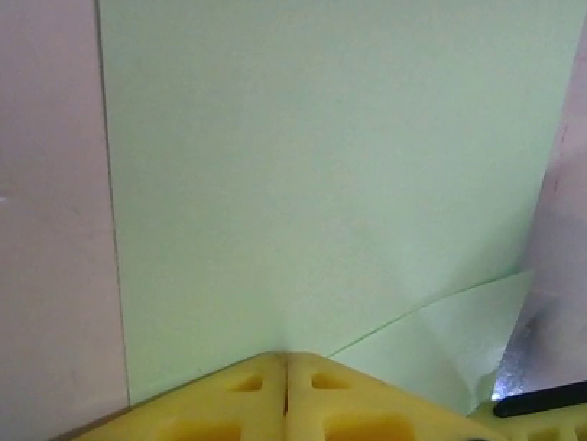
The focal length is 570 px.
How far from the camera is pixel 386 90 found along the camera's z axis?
0.09m

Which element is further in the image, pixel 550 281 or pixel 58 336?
pixel 550 281

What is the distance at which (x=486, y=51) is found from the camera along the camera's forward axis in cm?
10.8

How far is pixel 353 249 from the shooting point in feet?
0.33

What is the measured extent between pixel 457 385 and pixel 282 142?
104mm

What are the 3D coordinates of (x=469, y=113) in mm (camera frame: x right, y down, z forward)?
(35, -21, 112)

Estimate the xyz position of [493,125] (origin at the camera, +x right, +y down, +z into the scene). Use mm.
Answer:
(43, -20, 121)

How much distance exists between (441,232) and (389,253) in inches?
0.70

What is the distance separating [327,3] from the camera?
0.07 meters

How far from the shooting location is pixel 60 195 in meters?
0.06

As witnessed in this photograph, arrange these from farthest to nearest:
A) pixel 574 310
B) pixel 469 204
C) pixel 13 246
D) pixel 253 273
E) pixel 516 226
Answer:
pixel 574 310 > pixel 516 226 > pixel 469 204 > pixel 253 273 > pixel 13 246

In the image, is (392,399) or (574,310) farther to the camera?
(574,310)

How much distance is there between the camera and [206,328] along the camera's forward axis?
0.264 feet

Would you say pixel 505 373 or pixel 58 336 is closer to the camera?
pixel 58 336

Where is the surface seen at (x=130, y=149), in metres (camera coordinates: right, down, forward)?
(-0.018, -0.008, 0.062)

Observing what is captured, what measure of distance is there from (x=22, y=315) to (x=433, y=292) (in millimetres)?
91

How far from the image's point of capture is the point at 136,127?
0.201 feet

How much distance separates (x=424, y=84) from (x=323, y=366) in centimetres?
5.0

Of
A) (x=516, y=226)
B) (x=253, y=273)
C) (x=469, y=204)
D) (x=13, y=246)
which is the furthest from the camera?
(x=516, y=226)

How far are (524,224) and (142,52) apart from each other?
0.397 ft

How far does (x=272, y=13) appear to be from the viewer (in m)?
0.07

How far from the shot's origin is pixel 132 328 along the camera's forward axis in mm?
71
